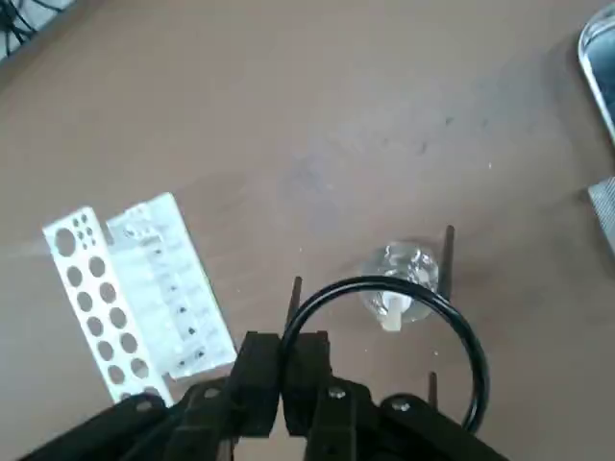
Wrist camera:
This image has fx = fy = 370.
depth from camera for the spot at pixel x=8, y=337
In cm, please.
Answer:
56.4 centimeters
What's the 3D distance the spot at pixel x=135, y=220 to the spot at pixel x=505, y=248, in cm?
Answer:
41.7 centimeters
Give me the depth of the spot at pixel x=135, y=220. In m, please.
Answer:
0.455 meters
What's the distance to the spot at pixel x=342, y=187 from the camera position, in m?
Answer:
0.393 meters
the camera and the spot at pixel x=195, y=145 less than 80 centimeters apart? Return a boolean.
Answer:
True
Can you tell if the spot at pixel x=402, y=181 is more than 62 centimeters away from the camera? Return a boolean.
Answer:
False
